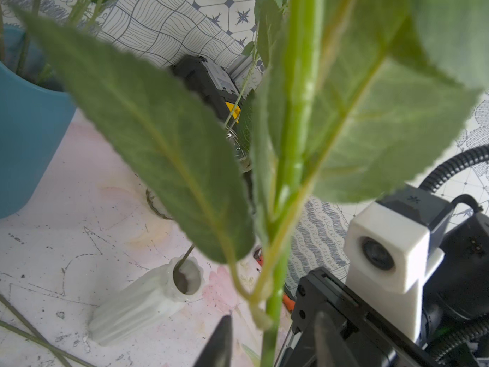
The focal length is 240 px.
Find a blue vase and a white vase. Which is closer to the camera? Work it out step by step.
Blue vase: pixel (5, 118), depth ≈ 20.8 cm
White vase: pixel (158, 294), depth ≈ 26.6 cm
Comparison: 20.8 < 26.6
Closer: blue vase
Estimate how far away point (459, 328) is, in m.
0.176
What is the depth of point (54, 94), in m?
0.212
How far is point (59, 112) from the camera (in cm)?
22.9
